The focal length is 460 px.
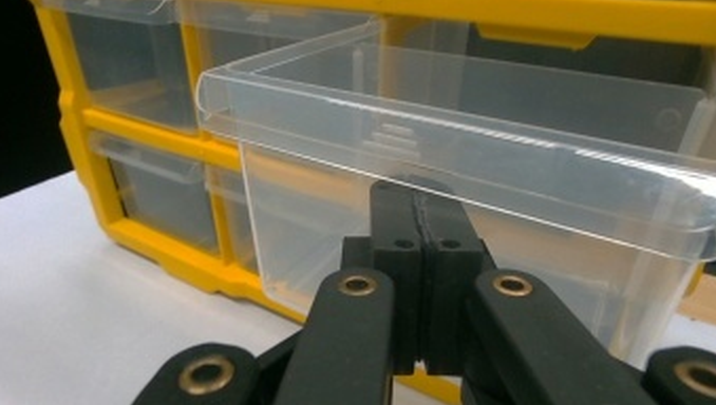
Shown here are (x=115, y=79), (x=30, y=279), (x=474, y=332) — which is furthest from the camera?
(x=30, y=279)

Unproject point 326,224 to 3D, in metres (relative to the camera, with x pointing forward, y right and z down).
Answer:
(0.153, -0.010, 0.007)

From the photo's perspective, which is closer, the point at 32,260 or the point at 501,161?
the point at 501,161

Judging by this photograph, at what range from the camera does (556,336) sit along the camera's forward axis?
2.41 inches

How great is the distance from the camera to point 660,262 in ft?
0.286

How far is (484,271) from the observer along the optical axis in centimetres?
7.9

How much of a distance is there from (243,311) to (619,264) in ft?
0.905

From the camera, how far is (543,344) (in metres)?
0.060

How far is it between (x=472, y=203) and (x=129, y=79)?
0.912 ft

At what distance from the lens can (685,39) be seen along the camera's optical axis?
0.455 feet

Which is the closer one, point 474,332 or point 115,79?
point 474,332

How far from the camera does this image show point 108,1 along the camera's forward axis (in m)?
0.265

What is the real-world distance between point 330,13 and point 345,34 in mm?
16

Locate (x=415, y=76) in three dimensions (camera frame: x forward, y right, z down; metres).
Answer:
(0.218, 0.027, -0.060)

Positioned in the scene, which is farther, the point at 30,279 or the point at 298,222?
the point at 30,279

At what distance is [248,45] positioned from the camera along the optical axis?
240 millimetres

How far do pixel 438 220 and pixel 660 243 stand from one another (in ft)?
0.127

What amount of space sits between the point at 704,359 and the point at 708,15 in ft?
0.404

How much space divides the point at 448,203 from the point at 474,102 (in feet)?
0.449

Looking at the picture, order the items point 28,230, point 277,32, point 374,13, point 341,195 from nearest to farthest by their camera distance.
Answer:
point 341,195 → point 374,13 → point 277,32 → point 28,230

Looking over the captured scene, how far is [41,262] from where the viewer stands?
14.69 inches

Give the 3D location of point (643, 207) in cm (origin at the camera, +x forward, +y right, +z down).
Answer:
(7.5, 4.8, 0.1)

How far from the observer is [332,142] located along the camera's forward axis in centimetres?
11.2
